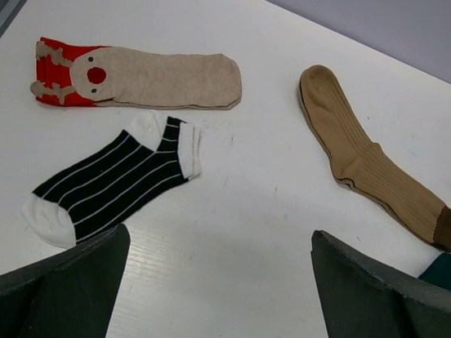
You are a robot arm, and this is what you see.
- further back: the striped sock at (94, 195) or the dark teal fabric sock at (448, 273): The dark teal fabric sock
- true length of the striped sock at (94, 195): 8.2in
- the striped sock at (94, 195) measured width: 3.1in
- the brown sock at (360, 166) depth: 17.3in
